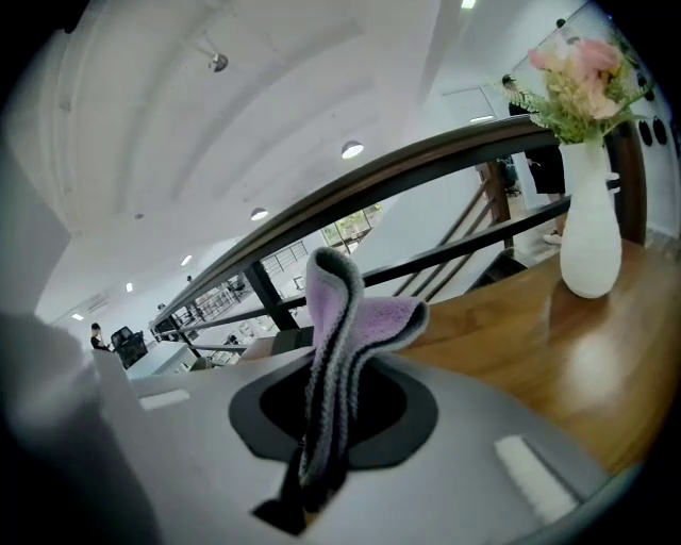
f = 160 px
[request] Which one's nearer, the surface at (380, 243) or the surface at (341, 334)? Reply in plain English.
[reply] Of the surface at (341, 334) and the surface at (380, 243), the one nearer the lens is the surface at (341, 334).
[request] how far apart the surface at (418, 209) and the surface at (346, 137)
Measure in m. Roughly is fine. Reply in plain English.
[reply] The distance from the surface at (418, 209) to the surface at (346, 137) is 4.4 metres.
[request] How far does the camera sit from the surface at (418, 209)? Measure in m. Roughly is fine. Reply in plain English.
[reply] The surface at (418, 209) lies at roughly 1.8 metres from the camera.
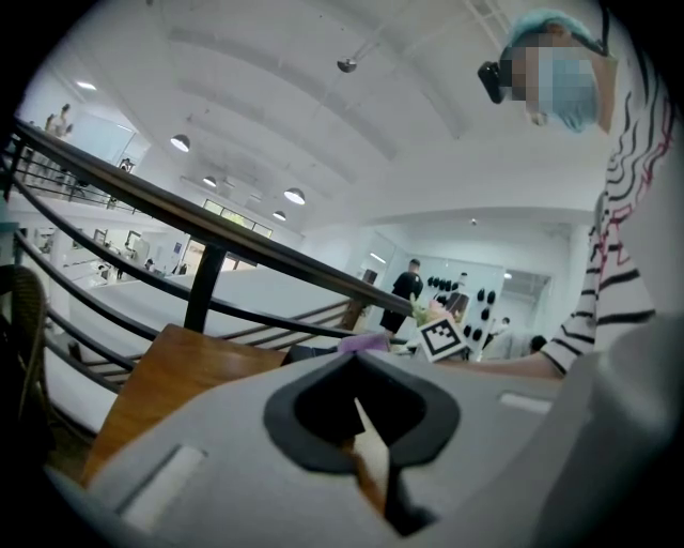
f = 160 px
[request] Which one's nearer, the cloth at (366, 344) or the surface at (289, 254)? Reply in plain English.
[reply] Of the surface at (289, 254) and the cloth at (366, 344), the one nearer the lens is the cloth at (366, 344).
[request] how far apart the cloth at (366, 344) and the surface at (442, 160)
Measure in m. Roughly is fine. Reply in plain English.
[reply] The distance from the cloth at (366, 344) to the surface at (442, 160) is 3.2 metres.
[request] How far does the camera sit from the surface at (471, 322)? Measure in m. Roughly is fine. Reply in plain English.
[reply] The surface at (471, 322) lies at roughly 3.2 metres from the camera.
